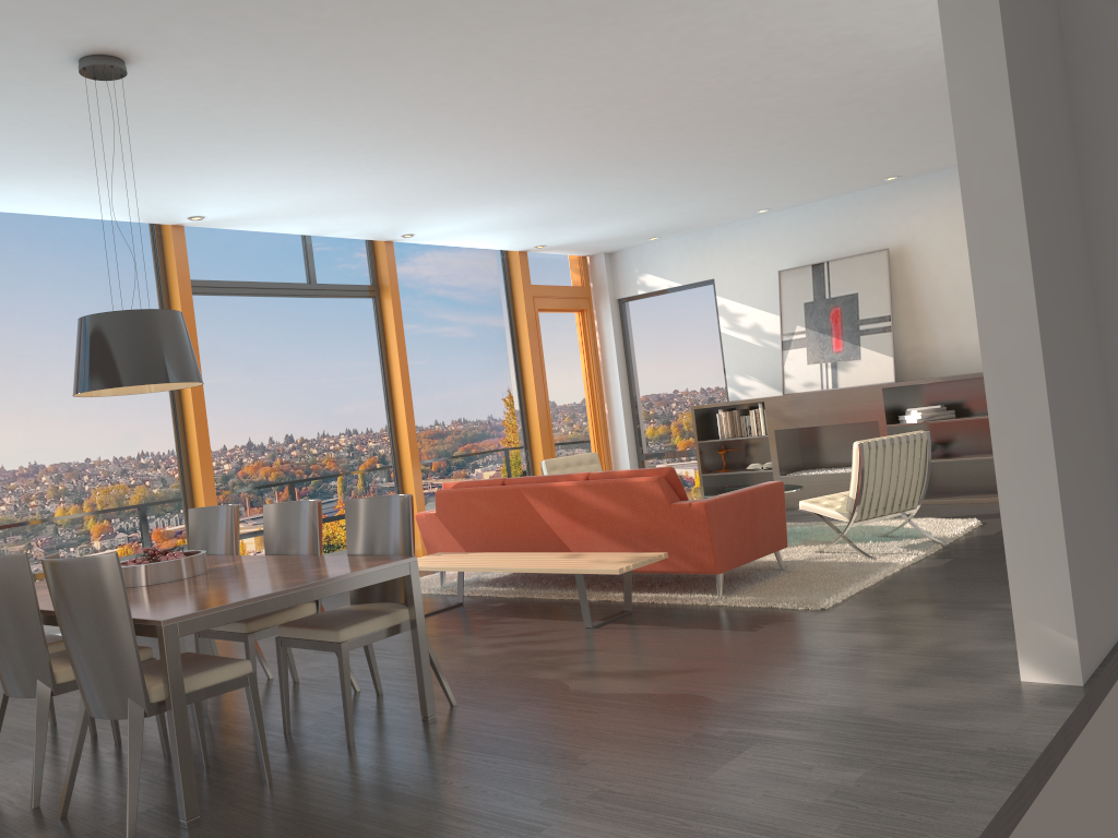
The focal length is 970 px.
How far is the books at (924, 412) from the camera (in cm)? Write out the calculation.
Edge pixels: (906, 410), (948, 410)
True size ≈ 40.3 cm
Size in pixels = 948 - 906 = 42 px
Distance from the camera = focal length · true size / size in pixels = 970 · 40.3 / 42 = 930.7 cm
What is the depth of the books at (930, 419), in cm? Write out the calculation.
Edge pixels: (899, 420), (955, 417)
True size ≈ 52.3 cm
Size in pixels = √((955 - 899)² + (420 - 417)²) = 56 px
Distance from the camera = focal length · true size / size in pixels = 970 · 52.3 / 56 = 905.9 cm
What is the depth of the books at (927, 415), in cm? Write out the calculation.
Edge pixels: (898, 417), (954, 411)
True size ≈ 53.7 cm
Size in pixels = √((954 - 898)² + (417 - 411)²) = 56 px
Distance from the camera = focal length · true size / size in pixels = 970 · 53.7 / 56 = 930.2 cm
